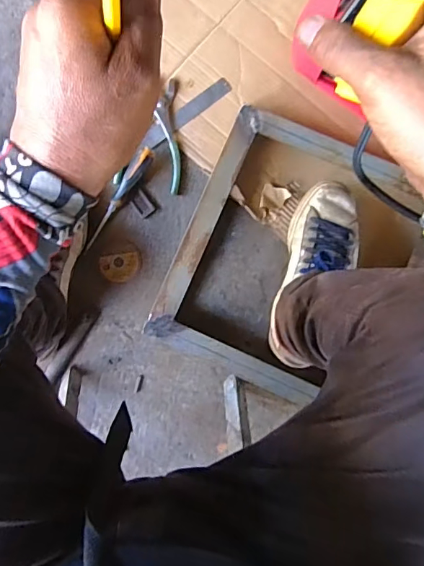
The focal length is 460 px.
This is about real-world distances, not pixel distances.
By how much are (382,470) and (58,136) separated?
0.286 m

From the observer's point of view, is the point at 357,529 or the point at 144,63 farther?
the point at 357,529

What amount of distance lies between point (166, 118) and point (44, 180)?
585 mm

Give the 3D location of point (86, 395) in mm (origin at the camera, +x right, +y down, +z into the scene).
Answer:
(-210, 177, 763)

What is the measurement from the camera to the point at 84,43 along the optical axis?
179 millimetres

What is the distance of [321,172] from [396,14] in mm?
531

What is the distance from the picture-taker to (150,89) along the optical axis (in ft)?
0.644

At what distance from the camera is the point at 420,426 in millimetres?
314

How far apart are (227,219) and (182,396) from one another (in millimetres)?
295

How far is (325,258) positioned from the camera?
26.71 inches

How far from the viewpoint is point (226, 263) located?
0.759 meters

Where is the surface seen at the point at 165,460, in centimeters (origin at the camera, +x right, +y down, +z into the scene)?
(-8.2, 27.5, 78.5)

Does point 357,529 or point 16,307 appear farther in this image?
point 357,529

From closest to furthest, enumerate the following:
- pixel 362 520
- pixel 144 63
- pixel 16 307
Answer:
pixel 144 63
pixel 16 307
pixel 362 520

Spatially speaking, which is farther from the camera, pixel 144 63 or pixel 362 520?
pixel 362 520

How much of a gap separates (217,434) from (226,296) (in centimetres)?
21.9

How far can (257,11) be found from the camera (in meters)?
0.730

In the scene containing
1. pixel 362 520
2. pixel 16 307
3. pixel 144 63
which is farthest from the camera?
pixel 362 520

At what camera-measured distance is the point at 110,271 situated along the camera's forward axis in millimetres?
743

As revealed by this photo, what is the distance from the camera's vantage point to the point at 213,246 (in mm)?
751

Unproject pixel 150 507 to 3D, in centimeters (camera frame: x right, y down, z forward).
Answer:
(-5.5, 18.1, 40.9)

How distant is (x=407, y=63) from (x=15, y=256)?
20.6cm

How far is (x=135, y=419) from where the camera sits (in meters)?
0.776
